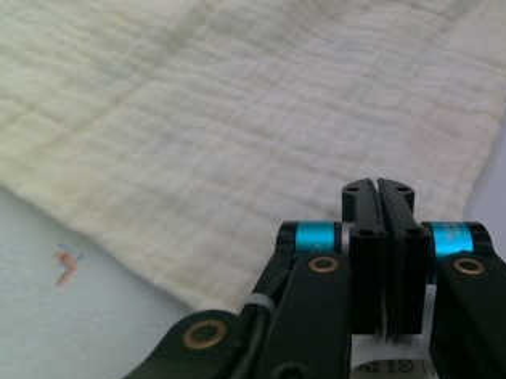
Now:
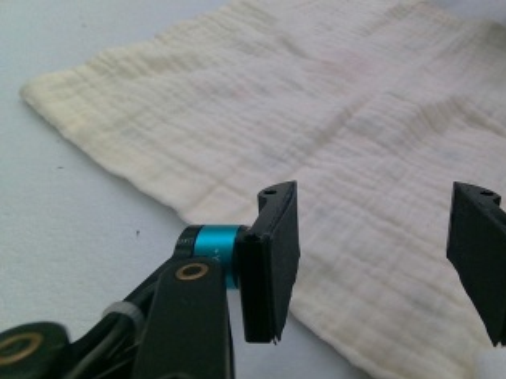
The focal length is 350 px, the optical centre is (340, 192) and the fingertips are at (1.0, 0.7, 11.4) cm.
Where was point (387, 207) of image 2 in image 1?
[258, 118]
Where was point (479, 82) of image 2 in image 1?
out of view
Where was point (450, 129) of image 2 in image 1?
[349, 12]
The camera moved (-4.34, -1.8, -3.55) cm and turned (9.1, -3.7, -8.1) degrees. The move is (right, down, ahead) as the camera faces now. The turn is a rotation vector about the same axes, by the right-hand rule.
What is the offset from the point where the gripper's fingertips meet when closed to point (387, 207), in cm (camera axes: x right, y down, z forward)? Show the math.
Match in image 1: (258, 118)
Lens distortion: small
With the camera's turn undone = (258, 118) rotated by (-9.1, 3.7, 8.1) degrees = (290, 166)
Disparity in x = 290 - 387 = -97 px
Pixels from centre = 290 - 340 = -50 px
Depth = (focal length * move right - pixels from centre * move ahead) / disparity = (350 * (-4.34) - (-50) * (-3.55)) / (-97) = (-1519 - 177.5) / (-97) = -1696.5 / (-97) = 17.5 cm
Right of the camera = (x - centre x) * depth / focal length = (387 - 340) * 17.5 / 350 = 2.4 cm
Down from the camera = (y - centre y) * depth / focal length = (207 - 192) * 17.5 / 350 = 0.8 cm
Offset = (right, down, depth) - fingertips = (2.4, 0.8, 17.5) - (1.0, 0.7, 11.4) = (1.4, 0.1, 6.1) cm
Between the fingers? no
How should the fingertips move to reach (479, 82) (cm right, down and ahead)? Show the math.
Match in image 1: out of view, so can't triangulate
Depth ~ 25.3 cm
Right of the camera = (x - centre x) * depth / focal length = (479 - 340) * 25.3 / 350 = 10.0 cm
Down from the camera = (y - centre y) * depth / focal length = (82 - 192) * 25.3 / 350 = -8.0 cm
Offset = (right, down, depth) - fingertips = (10.0, -8.0, 25.3) - (1.0, 0.7, 11.4) = (9.0, -8.7, 13.9) cm
Between the fingers? no
